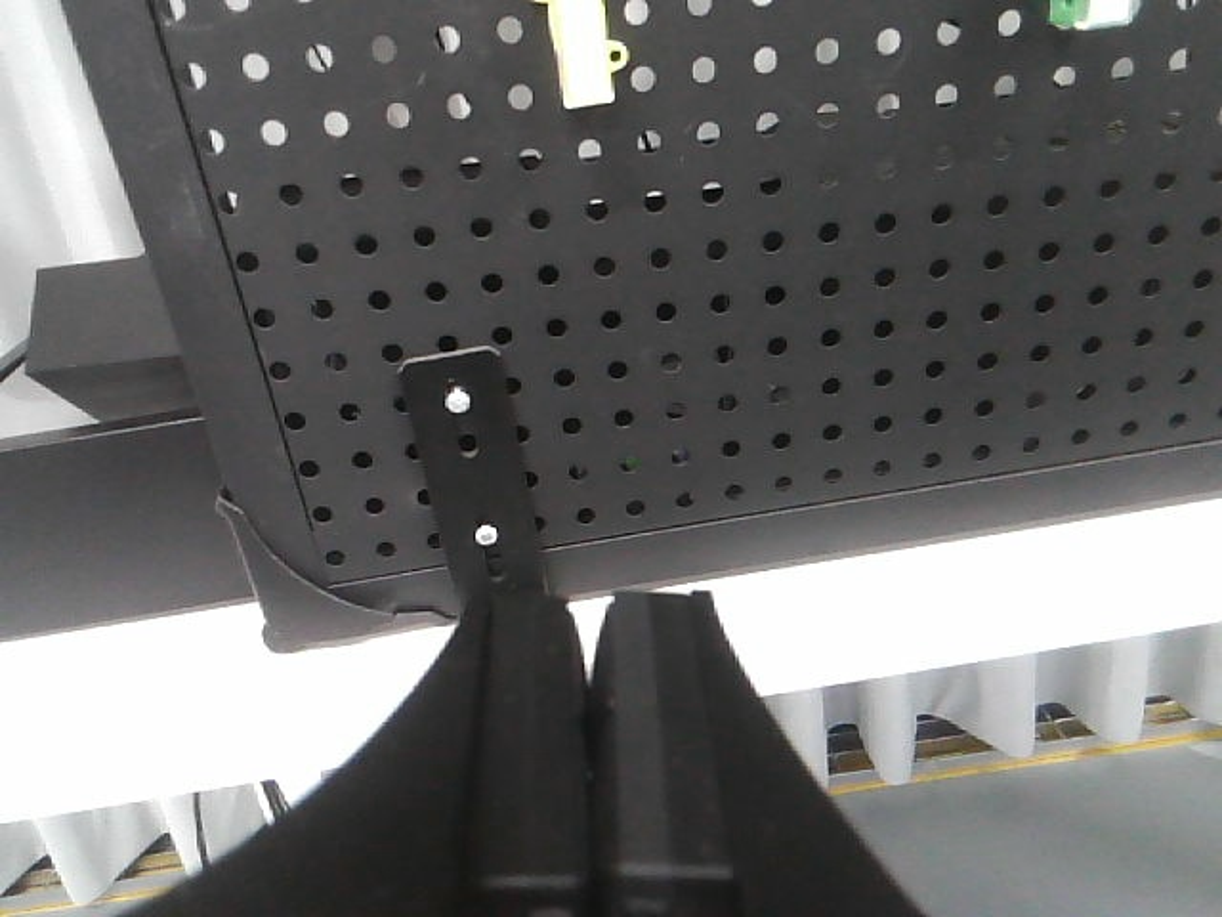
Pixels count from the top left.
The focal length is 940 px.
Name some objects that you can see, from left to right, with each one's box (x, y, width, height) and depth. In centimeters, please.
1. black perforated metal panel: [158, 0, 1064, 583]; 26.7 cm
2. black metal bracket: [216, 493, 237, 160]; 30.2 cm
3. black metal bracket: [401, 348, 145, 258]; 27.5 cm
4. yellow plastic part: [535, 0, 95, 109]; 22.2 cm

